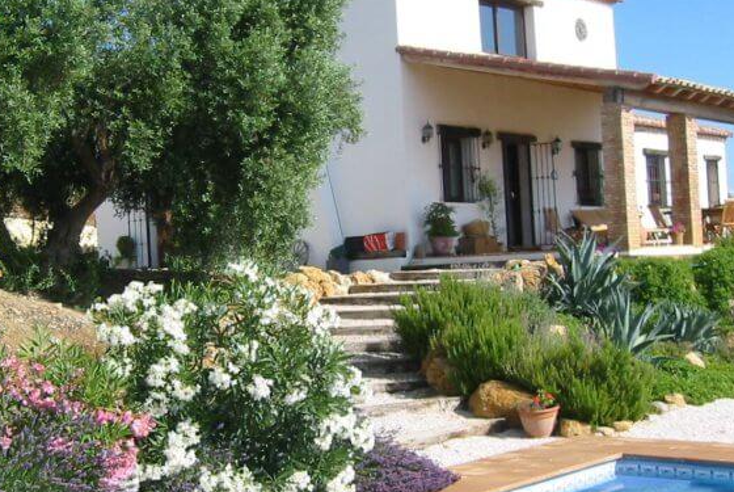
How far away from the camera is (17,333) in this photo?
387 inches

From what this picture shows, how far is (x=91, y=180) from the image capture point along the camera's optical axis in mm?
12634

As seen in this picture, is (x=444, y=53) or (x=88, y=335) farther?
(x=444, y=53)

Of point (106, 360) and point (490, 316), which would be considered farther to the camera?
point (490, 316)

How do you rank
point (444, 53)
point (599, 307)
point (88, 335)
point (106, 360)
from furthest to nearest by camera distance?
point (444, 53), point (599, 307), point (88, 335), point (106, 360)

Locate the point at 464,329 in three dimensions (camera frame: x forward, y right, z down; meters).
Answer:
(10.99, 1.04, 0.90)

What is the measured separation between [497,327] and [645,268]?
4183 millimetres

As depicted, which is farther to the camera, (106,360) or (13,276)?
(13,276)

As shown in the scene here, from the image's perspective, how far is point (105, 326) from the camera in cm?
666

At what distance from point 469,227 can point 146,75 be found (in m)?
7.89

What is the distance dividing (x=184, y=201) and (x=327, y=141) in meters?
1.86

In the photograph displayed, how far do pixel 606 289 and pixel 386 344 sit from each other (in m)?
2.94

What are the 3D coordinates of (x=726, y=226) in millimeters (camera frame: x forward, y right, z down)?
(17830, 6116, -327)

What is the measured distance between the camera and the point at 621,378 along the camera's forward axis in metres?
10.3

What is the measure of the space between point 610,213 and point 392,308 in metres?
4.17

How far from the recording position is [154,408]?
6421 millimetres

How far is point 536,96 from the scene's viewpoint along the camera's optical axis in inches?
772

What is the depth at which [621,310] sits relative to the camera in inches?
478

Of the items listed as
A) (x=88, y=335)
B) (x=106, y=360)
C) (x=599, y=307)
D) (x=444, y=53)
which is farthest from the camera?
(x=444, y=53)

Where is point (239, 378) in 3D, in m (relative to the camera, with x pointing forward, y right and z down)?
(6.57, -0.83, 0.86)

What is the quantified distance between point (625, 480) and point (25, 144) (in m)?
6.18

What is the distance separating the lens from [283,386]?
21.7 feet

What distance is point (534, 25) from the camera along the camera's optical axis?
19916 mm
